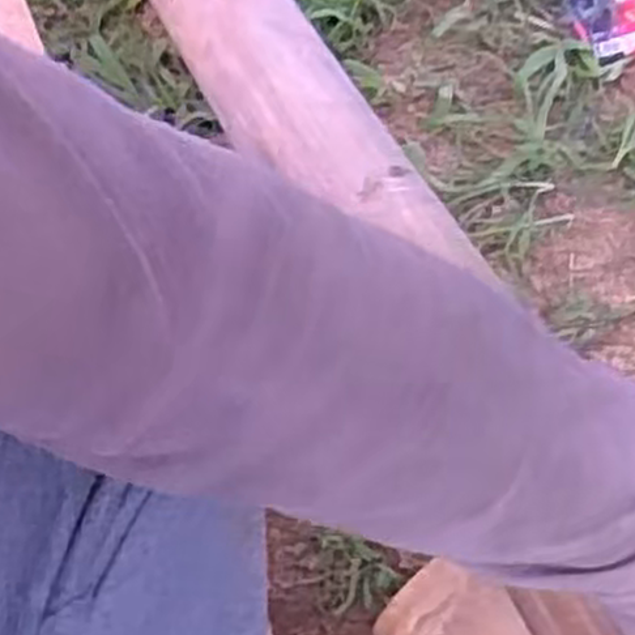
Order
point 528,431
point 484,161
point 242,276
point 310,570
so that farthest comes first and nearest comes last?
1. point 484,161
2. point 310,570
3. point 528,431
4. point 242,276

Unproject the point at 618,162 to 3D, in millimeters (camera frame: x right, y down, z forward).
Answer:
(233, -120, 814)

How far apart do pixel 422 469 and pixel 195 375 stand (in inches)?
3.10

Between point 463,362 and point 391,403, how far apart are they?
0.03 meters

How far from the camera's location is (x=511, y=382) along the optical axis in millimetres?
303

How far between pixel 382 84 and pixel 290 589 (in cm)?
45.5

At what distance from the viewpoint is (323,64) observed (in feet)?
2.05

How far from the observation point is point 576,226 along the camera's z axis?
790mm

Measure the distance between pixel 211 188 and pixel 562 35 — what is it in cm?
71.8

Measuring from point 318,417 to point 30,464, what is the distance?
110 millimetres

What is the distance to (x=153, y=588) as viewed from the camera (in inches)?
14.38

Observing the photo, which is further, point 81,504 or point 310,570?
point 310,570

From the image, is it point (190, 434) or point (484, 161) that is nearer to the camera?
point (190, 434)

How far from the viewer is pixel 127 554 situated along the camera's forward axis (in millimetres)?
354

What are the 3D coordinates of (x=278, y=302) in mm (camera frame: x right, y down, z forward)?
(-10, -4, 260)

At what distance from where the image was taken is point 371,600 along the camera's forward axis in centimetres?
62.1

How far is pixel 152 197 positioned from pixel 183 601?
192mm

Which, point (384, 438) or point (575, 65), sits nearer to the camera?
point (384, 438)

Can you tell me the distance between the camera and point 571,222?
2.601 ft

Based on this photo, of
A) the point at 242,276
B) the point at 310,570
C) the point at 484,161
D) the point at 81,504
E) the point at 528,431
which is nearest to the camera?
the point at 242,276

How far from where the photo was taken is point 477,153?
839 millimetres

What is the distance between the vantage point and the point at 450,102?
861 mm

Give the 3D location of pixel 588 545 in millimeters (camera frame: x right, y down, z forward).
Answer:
(84, 71, 324)
